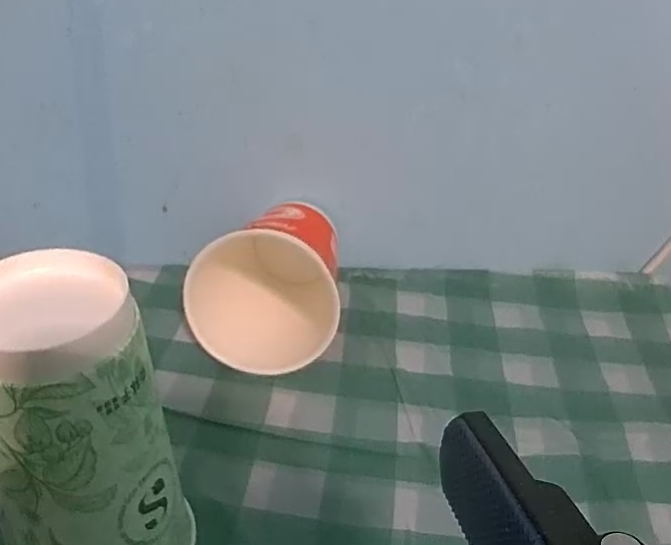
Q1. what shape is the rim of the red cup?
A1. round, like a circle

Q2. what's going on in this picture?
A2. a red paper cup is tipped over on a green and white checked cloth by a light blue wall, with a green patterned container on the left and part of a dark gripper at the bottom.

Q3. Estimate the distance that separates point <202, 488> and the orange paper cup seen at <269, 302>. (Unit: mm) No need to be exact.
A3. The distance is about 153 mm.

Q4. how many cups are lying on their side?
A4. there's one cup lying on its side.

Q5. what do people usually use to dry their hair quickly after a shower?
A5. a hair dryer

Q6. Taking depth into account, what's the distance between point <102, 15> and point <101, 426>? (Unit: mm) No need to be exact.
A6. Somewhere around 292 mm.

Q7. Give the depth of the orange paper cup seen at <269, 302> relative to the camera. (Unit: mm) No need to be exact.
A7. Its depth is about 402 mm.

